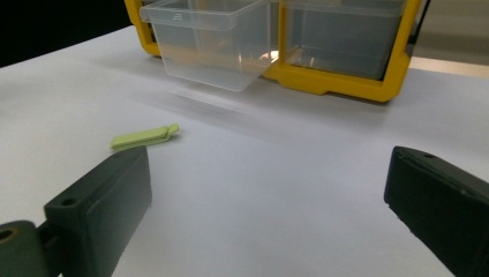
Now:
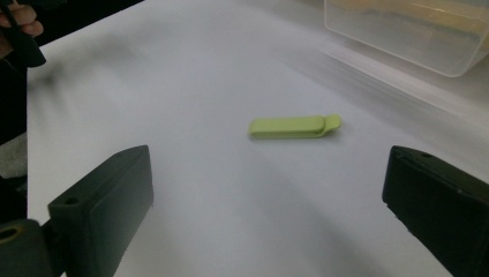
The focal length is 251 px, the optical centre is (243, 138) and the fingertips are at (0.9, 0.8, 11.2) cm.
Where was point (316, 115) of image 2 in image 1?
[162, 126]
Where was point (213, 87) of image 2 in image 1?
[79, 121]
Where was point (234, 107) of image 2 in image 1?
[99, 132]
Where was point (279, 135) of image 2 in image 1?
[136, 143]
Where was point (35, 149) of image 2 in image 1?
out of view
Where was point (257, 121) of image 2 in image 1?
[118, 137]
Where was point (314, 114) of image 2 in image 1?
[160, 126]
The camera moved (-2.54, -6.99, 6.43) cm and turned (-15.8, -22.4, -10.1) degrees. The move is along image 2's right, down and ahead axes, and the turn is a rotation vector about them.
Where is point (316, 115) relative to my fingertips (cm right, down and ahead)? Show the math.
Same point in image 1: (162, 126)
Lens distortion: small
Without the rotation = (162, 126) rotated by (15.8, 22.4, 10.1) degrees = (271, 50)
Disparity in y = 50 - 115 = -65 px
Pixels from centre = 50 - 138 = -88 px
Depth = (focal length * move down - pixels from centre * move ahead) / disparity = (251 * (-6.99) - (-88) * 6.43) / (-65) = (-1754.49 - (-565.84)) / (-65) = -1188.65 / (-65) = 18.3 cm
Right of the camera = (x - centre x) * depth / focal length = (316 - 243) * 18.3 / 251 = 5.3 cm
Down from the camera = (y - centre y) * depth / focal length = (115 - 138) * 18.3 / 251 = -1.7 cm
From the fingertips = (right, down, depth) - fingertips = (5.3, -1.7, 18.3) - (0.9, 0.8, 11.2) = (4.4, -2.5, 7.1) cm
Would closing now pinch that exact spot? no
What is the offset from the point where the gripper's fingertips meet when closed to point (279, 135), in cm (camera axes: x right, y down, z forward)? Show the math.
Same point in image 1: (136, 143)
Lens distortion: small
Without the rotation = (136, 143) rotated by (15.8, 22.4, 10.1) degrees = (245, 64)
Disparity in y = 64 - 135 = -71 px
Pixels from centre = 64 - 138 = -74 px
Depth = (focal length * move down - pixels from centre * move ahead) / disparity = (251 * (-6.99) - (-74) * 6.43) / (-71) = (-1754.49 - (-475.82)) / (-71) = -1278.67 / (-71) = 18.0 cm
Right of the camera = (x - centre x) * depth / focal length = (279 - 243) * 18.0 / 251 = 2.6 cm
Down from the camera = (y - centre y) * depth / focal length = (135 - 138) * 18.0 / 251 = -0.2 cm
From the fingertips = (right, down, depth) - fingertips = (2.6, -0.2, 18.0) - (0.9, 0.8, 11.2) = (1.7, -1.0, 6.8) cm
Would closing now pinch that exact spot? no
